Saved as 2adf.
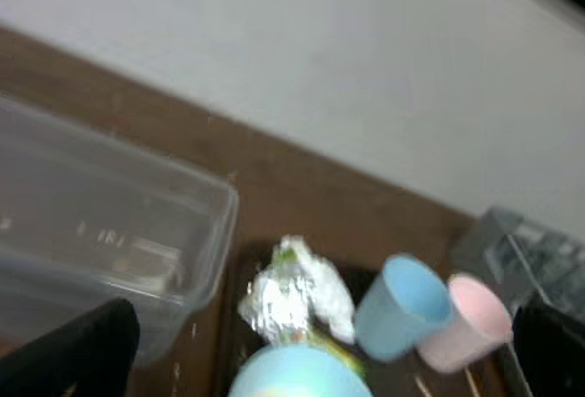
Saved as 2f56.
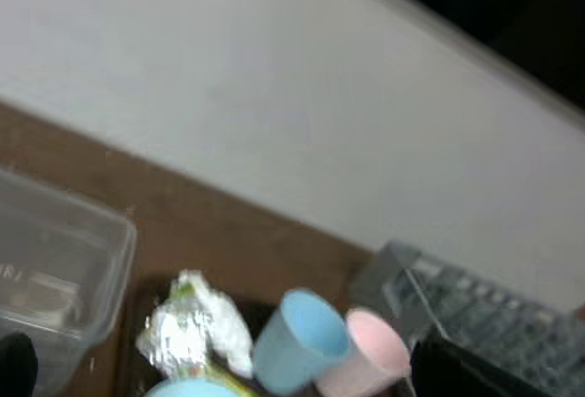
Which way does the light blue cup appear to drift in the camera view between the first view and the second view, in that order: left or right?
left
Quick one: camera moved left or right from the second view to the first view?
left
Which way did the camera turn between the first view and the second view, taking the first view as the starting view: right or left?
right
